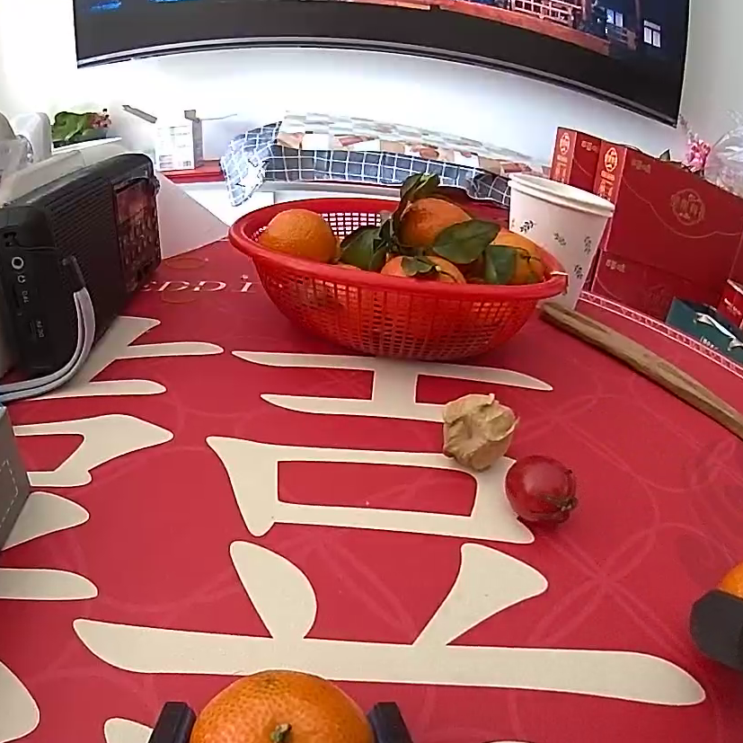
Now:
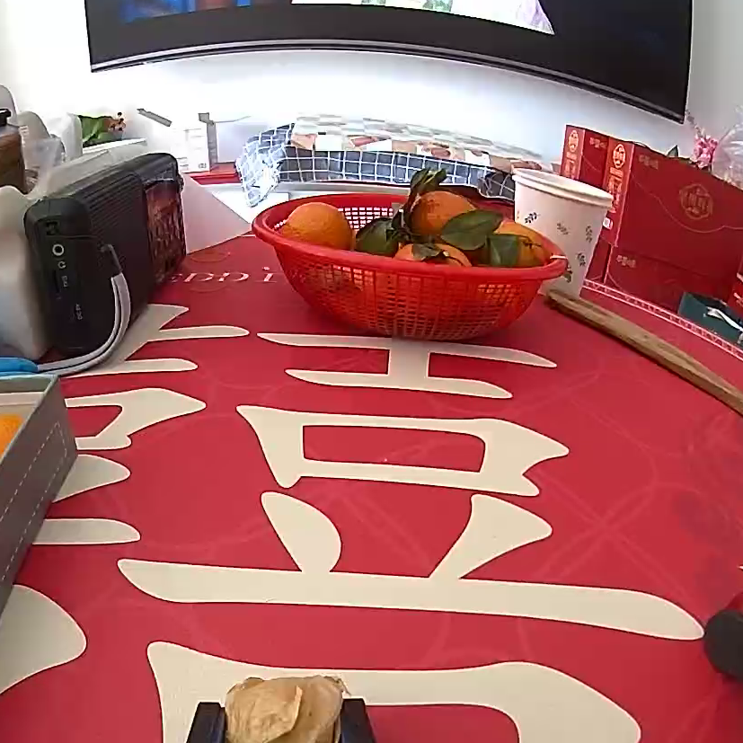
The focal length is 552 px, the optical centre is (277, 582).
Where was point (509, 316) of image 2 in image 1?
[504, 335]
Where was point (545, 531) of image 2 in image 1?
[540, 585]
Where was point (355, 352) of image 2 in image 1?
[337, 374]
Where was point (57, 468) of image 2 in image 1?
[7, 511]
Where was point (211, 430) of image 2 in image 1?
[178, 466]
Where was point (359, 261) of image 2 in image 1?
[343, 277]
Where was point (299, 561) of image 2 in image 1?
[270, 626]
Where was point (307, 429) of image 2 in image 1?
[283, 465]
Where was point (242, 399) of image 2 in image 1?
[212, 428]
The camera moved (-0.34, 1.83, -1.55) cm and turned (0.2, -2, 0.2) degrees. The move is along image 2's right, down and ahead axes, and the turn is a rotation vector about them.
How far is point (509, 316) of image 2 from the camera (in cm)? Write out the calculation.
Match in image 1: (504, 335)
Lens distortion: too large to triangulate
Depth ≈ 24.0 cm
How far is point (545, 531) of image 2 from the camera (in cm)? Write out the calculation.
Match in image 1: (540, 585)
Lens distortion: too large to triangulate
Depth ≈ 17.1 cm
